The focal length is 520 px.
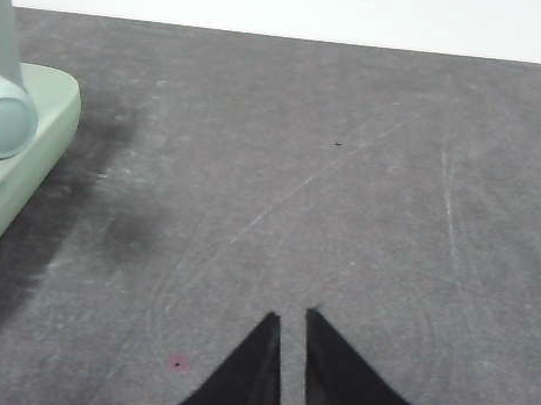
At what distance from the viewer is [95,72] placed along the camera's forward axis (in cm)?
52.1

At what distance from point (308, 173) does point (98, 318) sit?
19.5 cm

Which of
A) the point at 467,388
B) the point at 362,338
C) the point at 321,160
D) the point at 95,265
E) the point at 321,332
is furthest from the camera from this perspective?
the point at 321,160

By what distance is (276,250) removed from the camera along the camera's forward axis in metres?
0.322

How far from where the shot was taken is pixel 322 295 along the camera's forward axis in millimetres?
293

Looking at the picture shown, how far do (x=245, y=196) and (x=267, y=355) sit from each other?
0.894ft

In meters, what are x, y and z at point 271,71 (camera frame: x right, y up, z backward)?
(0.001, 0.144, -0.574)

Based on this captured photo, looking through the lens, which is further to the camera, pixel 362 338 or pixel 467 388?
pixel 362 338

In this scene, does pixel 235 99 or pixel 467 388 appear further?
pixel 235 99

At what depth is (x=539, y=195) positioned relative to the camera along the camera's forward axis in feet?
1.331

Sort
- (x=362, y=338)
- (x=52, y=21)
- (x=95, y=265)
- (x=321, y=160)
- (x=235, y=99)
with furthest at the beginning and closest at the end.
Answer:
(x=52, y=21) > (x=235, y=99) > (x=321, y=160) > (x=95, y=265) > (x=362, y=338)

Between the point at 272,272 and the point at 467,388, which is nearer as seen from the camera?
the point at 467,388

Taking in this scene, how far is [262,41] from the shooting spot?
2.161 feet

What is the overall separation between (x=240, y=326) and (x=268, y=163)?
0.170m

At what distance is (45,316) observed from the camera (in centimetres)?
26.5

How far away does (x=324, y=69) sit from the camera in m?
0.595

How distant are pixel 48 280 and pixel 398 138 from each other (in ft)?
1.022

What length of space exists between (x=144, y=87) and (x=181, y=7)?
0.213 meters

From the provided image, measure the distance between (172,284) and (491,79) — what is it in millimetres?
500

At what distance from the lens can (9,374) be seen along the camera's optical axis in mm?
236

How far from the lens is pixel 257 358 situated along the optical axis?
0.097 metres

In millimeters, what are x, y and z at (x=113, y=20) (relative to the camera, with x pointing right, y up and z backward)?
(-195, 227, -665)

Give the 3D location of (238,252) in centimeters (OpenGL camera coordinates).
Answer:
(-1.9, -3.0, -31.8)
